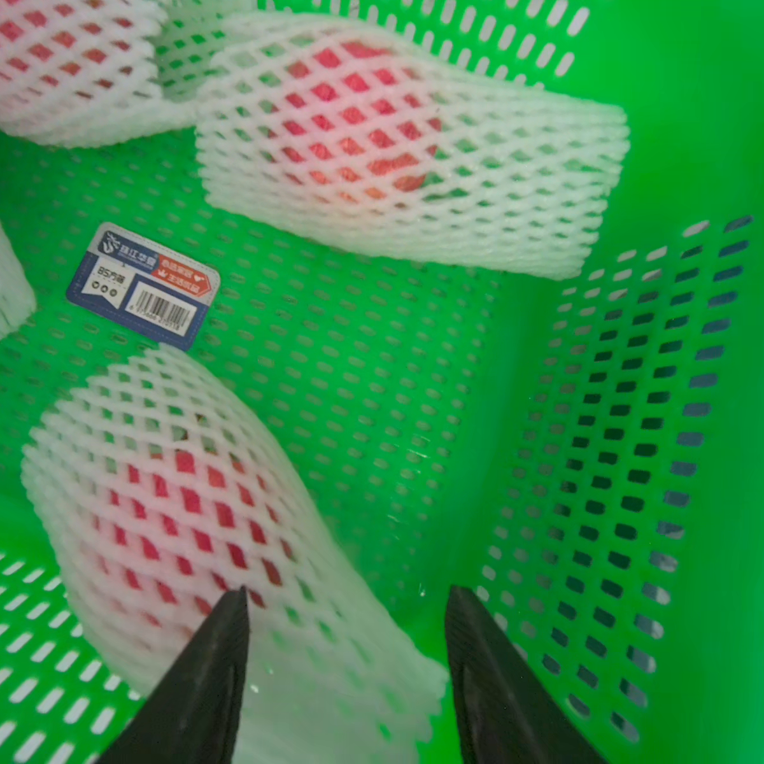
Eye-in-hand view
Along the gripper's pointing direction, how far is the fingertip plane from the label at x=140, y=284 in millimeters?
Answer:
108 mm.
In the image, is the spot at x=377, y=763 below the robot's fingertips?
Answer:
Yes.
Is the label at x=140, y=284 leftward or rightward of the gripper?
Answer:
Left.
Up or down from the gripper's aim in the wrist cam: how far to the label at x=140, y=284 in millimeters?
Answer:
Up by 39 mm.
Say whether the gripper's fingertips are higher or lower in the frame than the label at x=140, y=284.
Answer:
Lower.
